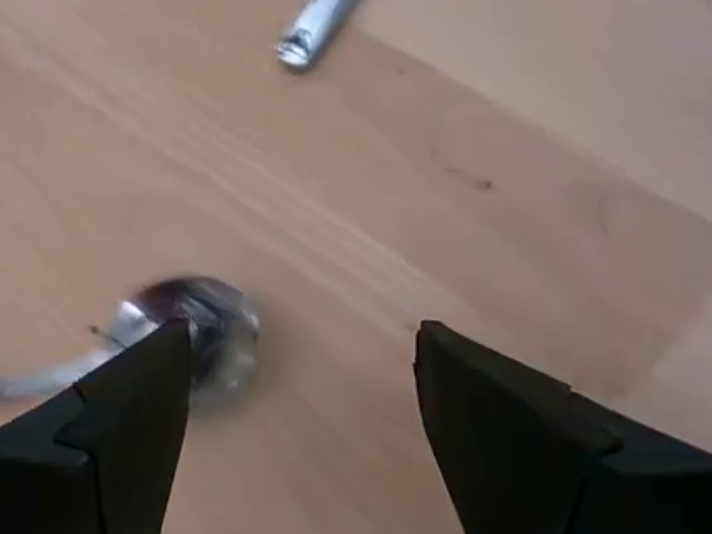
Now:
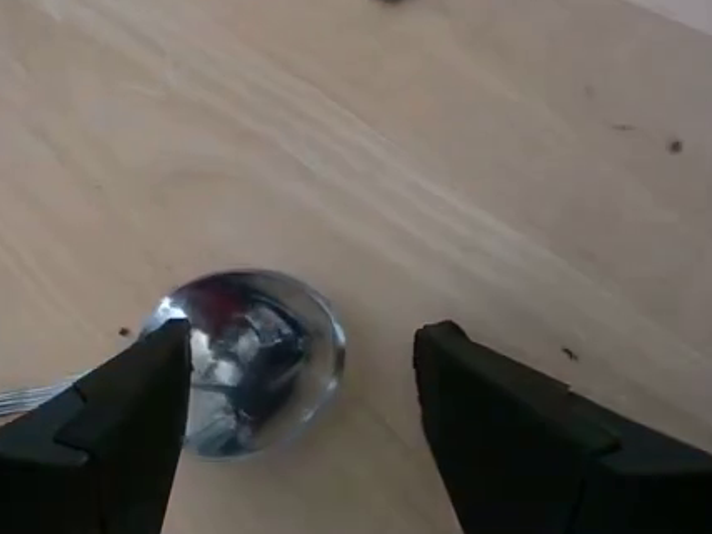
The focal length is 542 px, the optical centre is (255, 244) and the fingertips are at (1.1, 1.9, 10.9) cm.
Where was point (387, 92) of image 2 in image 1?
[295, 141]
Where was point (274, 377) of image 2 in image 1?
[209, 355]
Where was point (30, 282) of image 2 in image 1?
[12, 291]
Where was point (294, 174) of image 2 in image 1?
[225, 203]
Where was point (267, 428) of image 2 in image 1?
[205, 393]
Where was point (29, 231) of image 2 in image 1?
[10, 248]
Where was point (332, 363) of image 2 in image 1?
[249, 343]
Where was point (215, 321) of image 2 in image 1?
[165, 315]
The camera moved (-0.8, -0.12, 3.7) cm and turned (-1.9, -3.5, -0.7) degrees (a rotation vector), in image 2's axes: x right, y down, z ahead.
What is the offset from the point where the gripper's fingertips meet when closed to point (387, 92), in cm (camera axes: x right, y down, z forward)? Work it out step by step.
Same point in image 1: (295, 141)
Lens distortion: small
Corrected for the turn = (295, 141) rotated by (1.9, 3.5, 0.7) degrees = (330, 122)
Disparity in x = 330 - 387 = -57 px
Pixels from centre = 330 - 255 = 75 px
Depth = (focal length × move right - pixels from centre × move ahead) / disparity = (542 × (-0.8) - 75 × 3.7) / (-57) = (-433.6 - 277.5) / (-57) = -711.1 / (-57) = 12.5 cm
Right of the camera = (x - centre x) × depth / focal length = (387 - 255) × 12.5 / 542 = 3.0 cm
Down from the camera = (y - centre y) × depth / focal length = (92 - 244) × 12.5 / 542 = -3.5 cm
Offset = (right, down, depth) - fingertips = (3.0, -3.5, 12.5) - (1.1, 1.9, 10.9) = (1.9, -5.4, 1.6) cm
If I closed now, would that point be between the fingertips? no
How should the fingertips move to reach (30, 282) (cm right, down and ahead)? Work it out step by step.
Same point in image 1: (12, 291)
Lens distortion: small
Corrected for the turn = (12, 291) rotated by (1.9, 3.5, 0.7) degrees = (51, 269)
Disparity in x = 51 - 30 = 21 px
Pixels from centre = 51 - 255 = -204 px
Depth = (focal length × move right - pixels from centre × move ahead) / disparity = (542 × (-0.8) - (-204) × 3.7) / 21 = (-433.6 - (-754.8)) / 21 = 321.2 / 21 = 15.3 cm
Right of the camera = (x - centre x) × depth / focal length = (30 - 255) × 15.3 / 542 = -6.4 cm
Down from the camera = (y - centre y) × depth / focal length = (282 - 244) × 15.3 / 542 = 1.1 cm
Offset = (right, down, depth) - fingertips = (-6.4, 1.1, 15.3) - (1.1, 1.9, 10.9) = (-7.5, -0.8, 4.4) cm
If I closed now, would that point be between the fingertips? no
